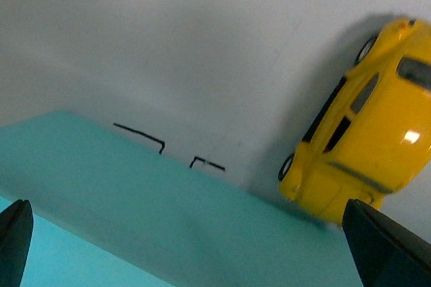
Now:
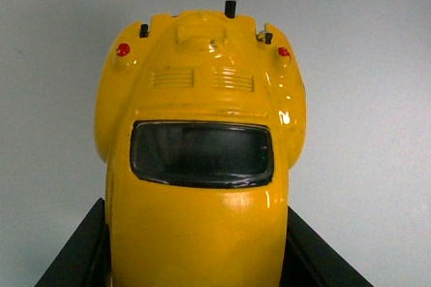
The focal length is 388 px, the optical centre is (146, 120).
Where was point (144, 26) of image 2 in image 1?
moved
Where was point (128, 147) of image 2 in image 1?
moved
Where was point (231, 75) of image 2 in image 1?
moved
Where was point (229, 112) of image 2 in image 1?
moved
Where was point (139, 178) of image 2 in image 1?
moved
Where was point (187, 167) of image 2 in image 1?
moved
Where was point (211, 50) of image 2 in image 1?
moved
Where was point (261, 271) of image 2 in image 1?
moved
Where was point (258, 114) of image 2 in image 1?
moved
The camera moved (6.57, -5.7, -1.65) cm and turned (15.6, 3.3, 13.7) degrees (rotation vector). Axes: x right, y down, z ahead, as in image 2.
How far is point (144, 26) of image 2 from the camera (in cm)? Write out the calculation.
Match in image 1: it moved, so can't triangulate
Depth by eye ≈ 8.6 cm
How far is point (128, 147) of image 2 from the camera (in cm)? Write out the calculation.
Match in image 1: it moved, so can't triangulate
Depth by eye ≈ 7.6 cm
